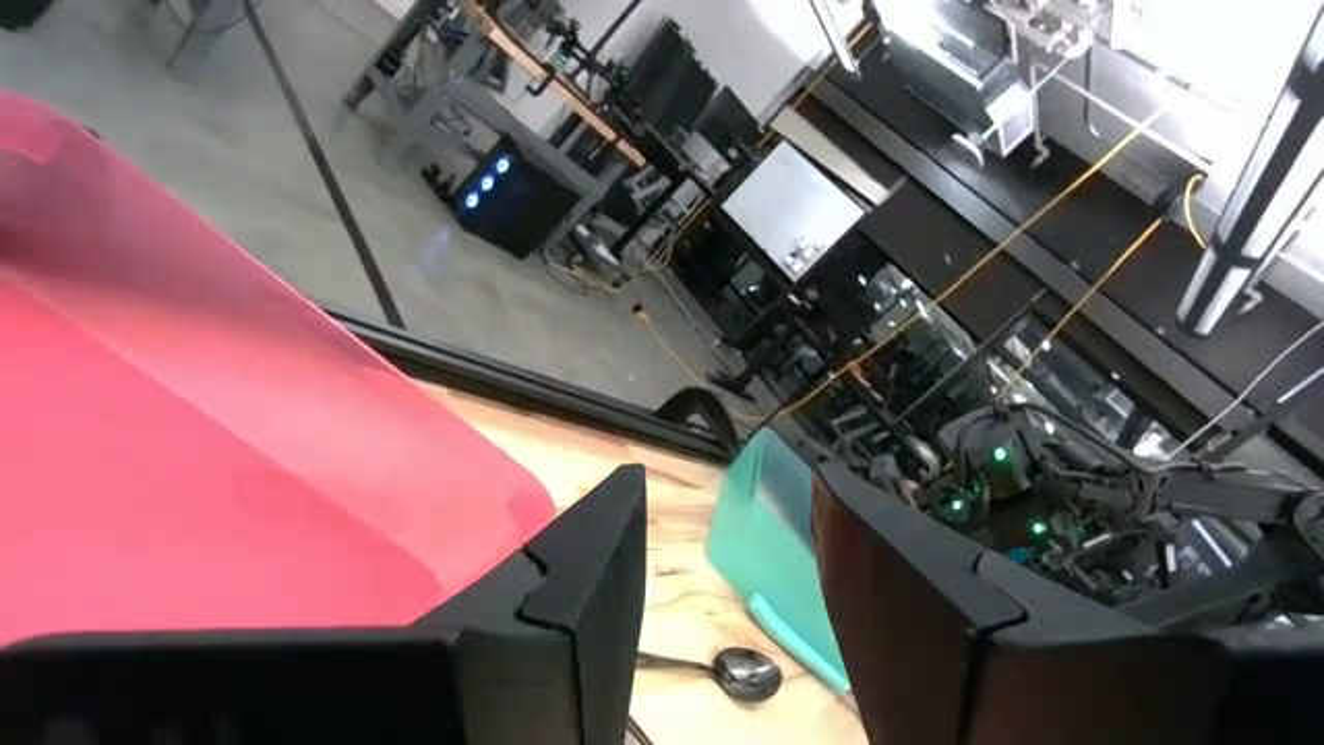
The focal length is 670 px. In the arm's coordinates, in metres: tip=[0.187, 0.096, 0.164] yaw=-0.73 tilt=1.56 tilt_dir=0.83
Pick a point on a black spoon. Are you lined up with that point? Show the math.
Black spoon: at (741, 671)
Where the gripper would land if it went straight down: below the image
Gap right in the image: about 0.218 m
Gap up in the image: about 0.245 m
Image right, in the arm's axes = (cos(yaw), sin(yaw)) = (cos(-0.73), sin(-0.73)) = (0.745, -0.667)
Image up, in the arm's axes = (-sin(yaw), cos(yaw)) = (0.667, 0.745)
Move = gap right * image right + gap up * image up = 0.218 * (0.745, -0.667) + 0.245 * (0.667, 0.745) = (0.326, 0.037) m
Target = tip + move = (0.187, 0.096) + (0.326, 0.037) = (0.513, 0.133) m
Distance to move = sqrt(0.326^2 + 0.037^2) = 0.328 m
Lined up (within 0.02 m)? 0.328 >= 0.02, so no
